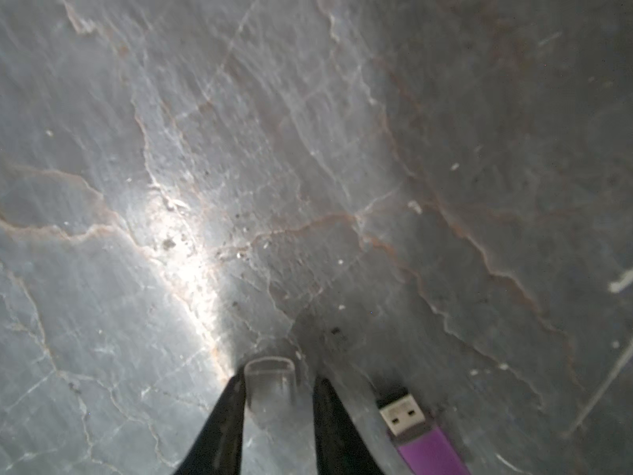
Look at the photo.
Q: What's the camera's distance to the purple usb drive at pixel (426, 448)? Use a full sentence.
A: Measured from the camera, the purple usb drive at pixel (426, 448) is 3.8 in away.
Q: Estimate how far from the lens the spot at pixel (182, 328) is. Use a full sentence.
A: Looking through the camera, the spot at pixel (182, 328) is about 3.4 in away.
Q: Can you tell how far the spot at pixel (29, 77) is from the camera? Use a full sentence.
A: Judging by eye, the spot at pixel (29, 77) is 2.5 in from the camera.
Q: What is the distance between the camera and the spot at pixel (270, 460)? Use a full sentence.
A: The camera's distance to the spot at pixel (270, 460) comes out to 4.0 in.
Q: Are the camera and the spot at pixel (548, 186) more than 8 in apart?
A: No
